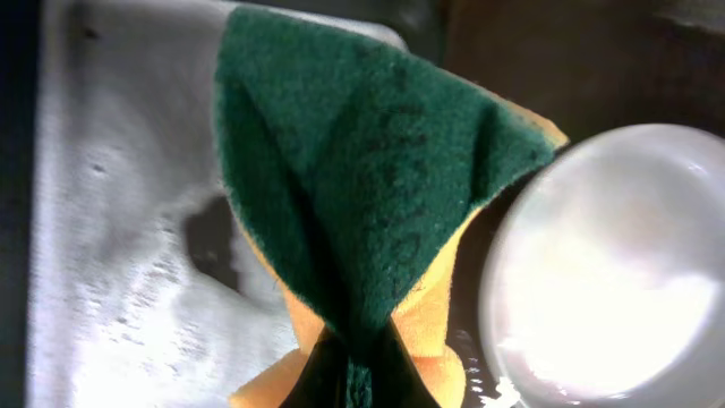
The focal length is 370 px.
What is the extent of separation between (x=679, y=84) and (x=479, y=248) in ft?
0.517

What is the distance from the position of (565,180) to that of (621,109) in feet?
0.181

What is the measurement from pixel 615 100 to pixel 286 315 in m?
0.229

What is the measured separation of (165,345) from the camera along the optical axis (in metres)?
0.195

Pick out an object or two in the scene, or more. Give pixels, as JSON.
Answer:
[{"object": "green-yellow sponge", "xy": [375, 215]}]

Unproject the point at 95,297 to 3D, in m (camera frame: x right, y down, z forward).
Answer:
(-0.138, 0.048, 0.187)

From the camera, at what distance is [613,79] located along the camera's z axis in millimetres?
215

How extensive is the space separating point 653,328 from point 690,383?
4.5 cm

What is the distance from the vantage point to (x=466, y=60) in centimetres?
20.4

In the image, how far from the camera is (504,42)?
0.675 ft

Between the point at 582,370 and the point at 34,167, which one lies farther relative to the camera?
the point at 582,370

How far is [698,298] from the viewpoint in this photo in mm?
235

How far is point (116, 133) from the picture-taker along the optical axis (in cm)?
18.2

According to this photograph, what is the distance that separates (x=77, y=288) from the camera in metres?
0.185

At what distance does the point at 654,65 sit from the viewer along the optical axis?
217 millimetres

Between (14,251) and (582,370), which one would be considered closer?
(14,251)

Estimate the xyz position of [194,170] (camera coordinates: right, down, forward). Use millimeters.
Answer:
(-87, -18, 188)
